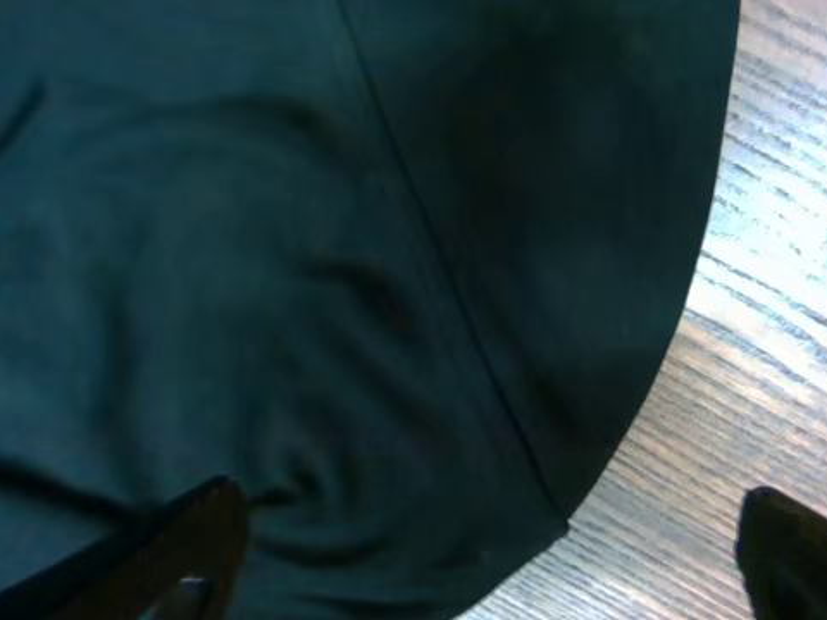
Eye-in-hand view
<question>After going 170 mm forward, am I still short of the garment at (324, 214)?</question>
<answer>No.</answer>
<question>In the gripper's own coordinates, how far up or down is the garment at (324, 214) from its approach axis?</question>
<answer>Up 28 mm.</answer>
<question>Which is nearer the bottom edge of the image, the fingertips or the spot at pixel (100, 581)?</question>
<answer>The spot at pixel (100, 581).</answer>
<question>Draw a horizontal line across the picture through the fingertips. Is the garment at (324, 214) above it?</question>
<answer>Yes.</answer>
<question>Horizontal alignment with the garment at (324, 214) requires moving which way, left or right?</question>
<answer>left</answer>
